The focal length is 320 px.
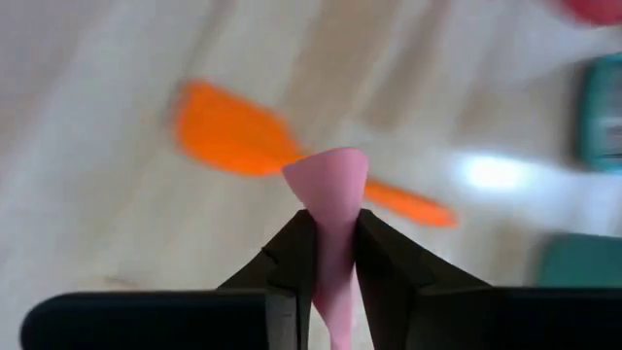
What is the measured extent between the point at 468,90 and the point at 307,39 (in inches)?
5.60

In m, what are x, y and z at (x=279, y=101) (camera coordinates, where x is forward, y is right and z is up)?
(0.182, -0.018, 0.041)

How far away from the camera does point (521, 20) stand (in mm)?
270

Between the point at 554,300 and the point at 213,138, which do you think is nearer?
the point at 554,300

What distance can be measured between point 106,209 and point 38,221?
26 millimetres

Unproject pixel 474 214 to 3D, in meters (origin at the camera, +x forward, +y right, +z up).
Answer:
(0.262, 0.137, -0.034)

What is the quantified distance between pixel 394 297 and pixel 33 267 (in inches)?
6.21

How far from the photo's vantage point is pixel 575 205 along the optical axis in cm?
32.9

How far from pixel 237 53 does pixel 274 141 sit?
2.00 inches

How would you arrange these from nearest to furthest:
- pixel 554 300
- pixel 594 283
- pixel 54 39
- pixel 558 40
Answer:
pixel 554 300 < pixel 54 39 < pixel 594 283 < pixel 558 40

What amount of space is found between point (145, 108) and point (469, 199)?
0.795 feet

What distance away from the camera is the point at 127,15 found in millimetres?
147

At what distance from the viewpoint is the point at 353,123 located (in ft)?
0.672

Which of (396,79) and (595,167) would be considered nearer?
(396,79)

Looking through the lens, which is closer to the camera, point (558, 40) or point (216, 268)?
point (216, 268)

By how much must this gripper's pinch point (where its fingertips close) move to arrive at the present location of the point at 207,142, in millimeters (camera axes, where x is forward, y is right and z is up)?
(56, -64, 35)

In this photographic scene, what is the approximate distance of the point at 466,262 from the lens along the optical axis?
0.262m

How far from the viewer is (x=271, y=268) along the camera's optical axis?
2.59 inches

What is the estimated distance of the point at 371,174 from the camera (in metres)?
0.213

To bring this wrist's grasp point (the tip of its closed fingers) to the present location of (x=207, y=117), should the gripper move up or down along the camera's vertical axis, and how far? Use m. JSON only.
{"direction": "up", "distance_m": 0.048}

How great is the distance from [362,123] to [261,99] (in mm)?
70

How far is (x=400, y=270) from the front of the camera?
0.214ft

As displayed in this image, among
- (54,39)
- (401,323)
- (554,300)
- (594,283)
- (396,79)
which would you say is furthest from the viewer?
(594,283)

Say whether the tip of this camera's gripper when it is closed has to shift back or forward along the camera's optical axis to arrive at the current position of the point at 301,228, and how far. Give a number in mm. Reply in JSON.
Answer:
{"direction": "back", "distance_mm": 21}

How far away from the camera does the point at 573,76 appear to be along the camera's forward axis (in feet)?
1.020

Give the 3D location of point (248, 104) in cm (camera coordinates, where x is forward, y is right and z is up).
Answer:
(17.3, -3.4, 3.8)

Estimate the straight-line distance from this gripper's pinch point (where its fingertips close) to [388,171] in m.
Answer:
0.121
